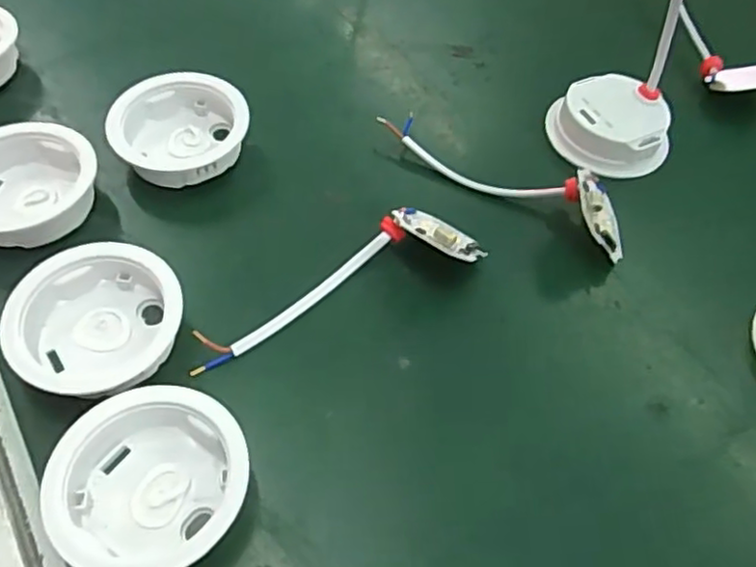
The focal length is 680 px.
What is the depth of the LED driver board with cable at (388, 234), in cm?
32.2
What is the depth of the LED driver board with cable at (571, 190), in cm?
37.2
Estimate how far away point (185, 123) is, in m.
0.357
